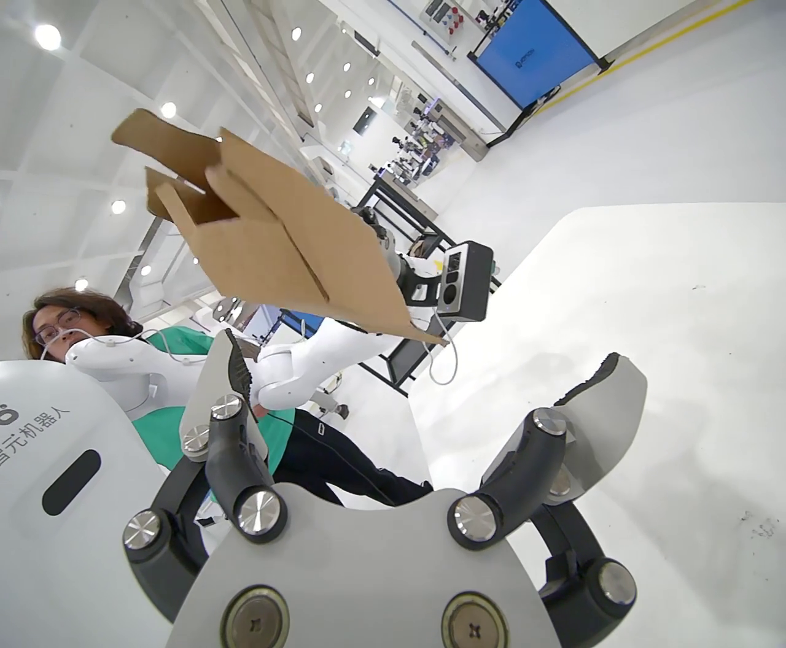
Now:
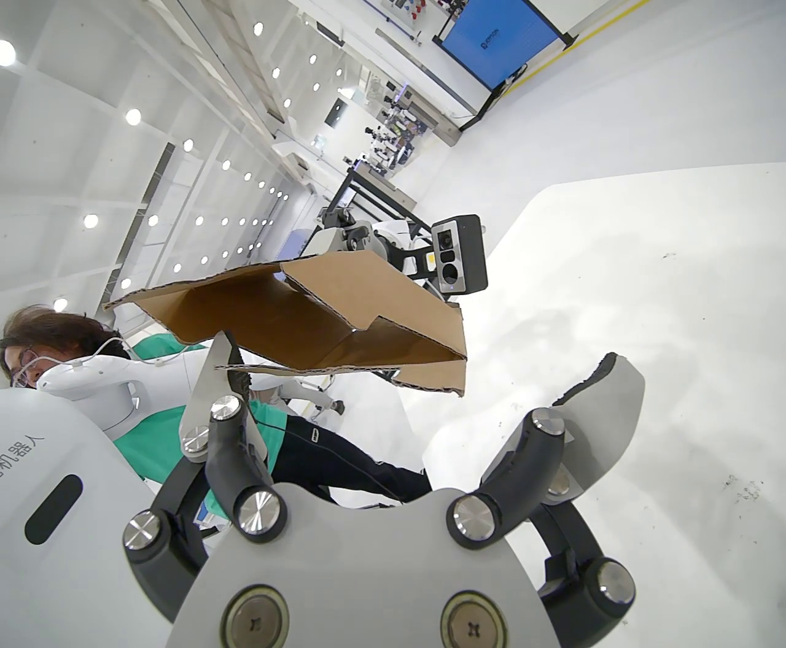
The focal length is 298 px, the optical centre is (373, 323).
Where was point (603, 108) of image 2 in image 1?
[633, 134]
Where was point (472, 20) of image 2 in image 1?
[508, 39]
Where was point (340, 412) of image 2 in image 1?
[344, 416]
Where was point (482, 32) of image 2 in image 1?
[518, 51]
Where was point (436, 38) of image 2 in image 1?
[471, 54]
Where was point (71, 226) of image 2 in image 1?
[99, 210]
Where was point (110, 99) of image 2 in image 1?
[148, 91]
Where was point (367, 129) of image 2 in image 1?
[394, 138]
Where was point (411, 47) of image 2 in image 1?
[445, 61]
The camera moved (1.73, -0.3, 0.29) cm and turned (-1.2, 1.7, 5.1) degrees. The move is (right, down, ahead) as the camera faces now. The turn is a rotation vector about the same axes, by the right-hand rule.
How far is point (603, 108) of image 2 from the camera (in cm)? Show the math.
Same point in image 1: (633, 134)
Lens distortion: too large to triangulate
Depth by eye: about 159.5 cm
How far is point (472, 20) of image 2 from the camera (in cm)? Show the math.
Same point in image 1: (508, 39)
Lens distortion: too large to triangulate
Depth by eye: about 269.0 cm
